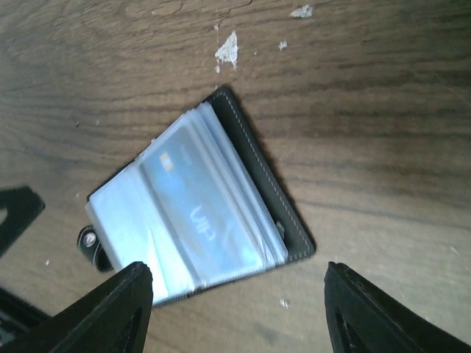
> To guard the blue credit card at 213,238 against a sideways collision with the silver snap at 90,237, on which side of the blue credit card at 213,238 should a bumper go, right or left?
left
> If one person said the blue credit card at 213,238 is left of the silver snap at 90,237 and another said the silver snap at 90,237 is left of the blue credit card at 213,238, which claim would be wrong, the second claim or the first claim?
the first claim
